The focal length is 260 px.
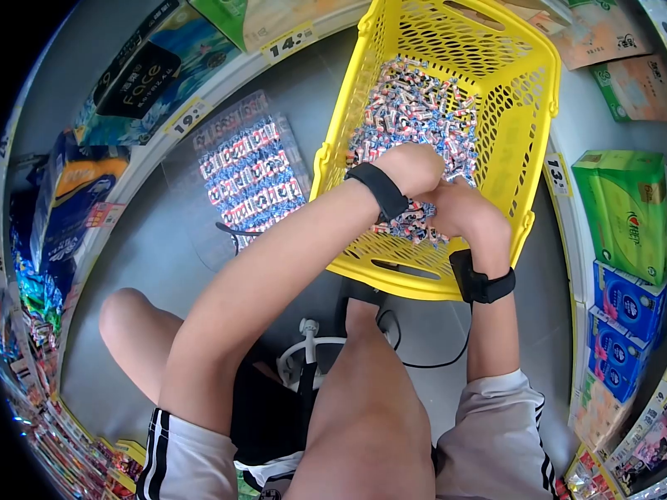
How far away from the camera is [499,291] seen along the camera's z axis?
0.235 m

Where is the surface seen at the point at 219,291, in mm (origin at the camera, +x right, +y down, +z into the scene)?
(-87, 30, 179)

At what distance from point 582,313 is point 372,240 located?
2.109ft

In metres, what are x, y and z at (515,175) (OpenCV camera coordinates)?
(0.278, -0.121, 0.313)

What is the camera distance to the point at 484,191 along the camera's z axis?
397mm

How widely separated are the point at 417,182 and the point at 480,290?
14.0 centimetres

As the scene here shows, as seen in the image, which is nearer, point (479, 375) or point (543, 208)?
point (479, 375)

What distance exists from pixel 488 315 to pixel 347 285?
33.2 centimetres

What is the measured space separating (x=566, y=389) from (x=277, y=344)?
50.28 inches

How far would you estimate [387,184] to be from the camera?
0.722 ft

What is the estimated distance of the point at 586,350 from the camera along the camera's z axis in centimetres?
46.3

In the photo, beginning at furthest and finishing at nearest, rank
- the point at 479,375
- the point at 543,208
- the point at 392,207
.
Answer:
the point at 543,208 > the point at 479,375 > the point at 392,207

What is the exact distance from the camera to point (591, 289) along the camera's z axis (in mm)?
408

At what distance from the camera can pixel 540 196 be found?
1.657 ft

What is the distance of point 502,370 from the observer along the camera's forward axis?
0.248m

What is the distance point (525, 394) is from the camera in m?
0.216

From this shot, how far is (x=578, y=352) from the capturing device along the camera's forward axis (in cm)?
49.6

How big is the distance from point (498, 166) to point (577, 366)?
79.8 centimetres

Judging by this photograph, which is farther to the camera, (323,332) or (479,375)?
(323,332)

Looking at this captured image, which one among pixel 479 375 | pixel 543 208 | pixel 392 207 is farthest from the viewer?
pixel 543 208

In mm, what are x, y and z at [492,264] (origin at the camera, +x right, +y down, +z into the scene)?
(170, 15, 237)

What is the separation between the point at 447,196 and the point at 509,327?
0.596ft

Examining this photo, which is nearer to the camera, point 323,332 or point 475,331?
point 475,331
